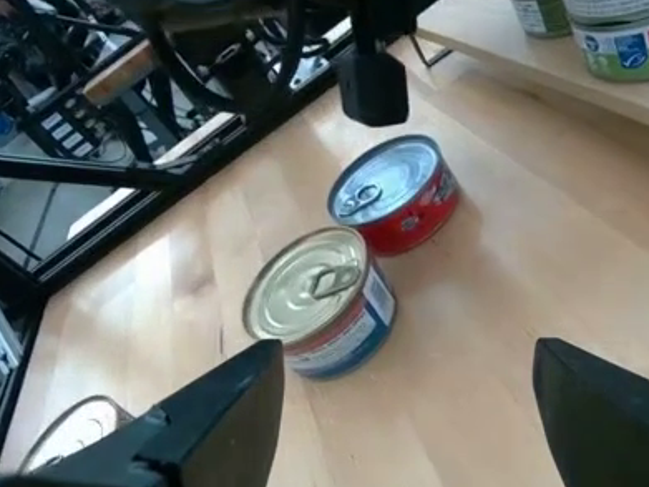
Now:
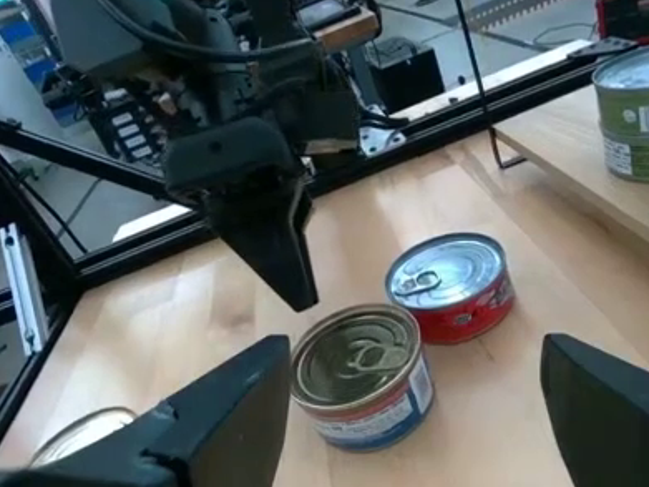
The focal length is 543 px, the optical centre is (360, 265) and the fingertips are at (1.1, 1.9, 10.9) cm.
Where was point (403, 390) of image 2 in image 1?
[361, 305]
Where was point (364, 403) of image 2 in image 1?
[324, 327]
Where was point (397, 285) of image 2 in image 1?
[340, 206]
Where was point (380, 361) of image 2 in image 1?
[334, 284]
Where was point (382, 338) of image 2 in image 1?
[332, 261]
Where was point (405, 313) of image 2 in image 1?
[351, 231]
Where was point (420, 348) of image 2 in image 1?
[370, 261]
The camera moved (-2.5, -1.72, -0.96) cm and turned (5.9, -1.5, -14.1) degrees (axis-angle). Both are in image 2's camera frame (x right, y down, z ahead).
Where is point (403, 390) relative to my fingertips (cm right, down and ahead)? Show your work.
In image 1: (361, 305)
Lens distortion: small
Without the rotation = (361, 305) rotated by (-5.9, 1.5, 14.1) degrees = (358, 362)
Shift in x = 358 - 403 = -45 px
Pixels from centre = 358 - 360 = -2 px
Depth = (focal length * move right - pixels from centre * move ahead) / shift = (543 * (-2.5) - (-2) * (-0.96)) / (-45) = (-1357.5 - 1.92) / (-45) = -1359.42 / (-45) = 30.2 cm
Right of the camera = (x - centre x) * depth / focal length = (403 - 360) * 30.2 / 543 = 2.4 cm
Down from the camera = (y - centre y) * depth / focal length = (390 - 265) * 30.2 / 543 = 7.0 cm
From the fingertips = (right, down, depth) - fingertips = (2.4, 7.0, 30.2) - (1.1, 1.9, 10.9) = (1.3, 5.1, 19.3) cm
Between the fingers? no
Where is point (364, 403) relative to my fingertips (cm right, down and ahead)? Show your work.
In image 1: (324, 327)
Lens distortion: small
Without the rotation = (324, 327) rotated by (-5.9, 1.5, 14.1) degrees = (317, 375)
Shift in x = 317 - 364 = -47 px
Pixels from centre = 317 - 360 = -43 px
Depth = (focal length * move right - pixels from centre * move ahead) / shift = (543 * (-2.5) - (-43) * (-0.96)) / (-47) = (-1357.5 - 41.28) / (-47) = -1398.78 / (-47) = 29.8 cm
Right of the camera = (x - centre x) * depth / focal length = (364 - 360) * 29.8 / 543 = 0.2 cm
Down from the camera = (y - centre y) * depth / focal length = (403 - 265) * 29.8 / 543 = 7.6 cm
From the fingertips = (right, down, depth) - fingertips = (0.2, 7.6, 29.8) - (1.1, 1.9, 10.9) = (-0.9, 5.7, 18.9) cm
Between the fingers? no
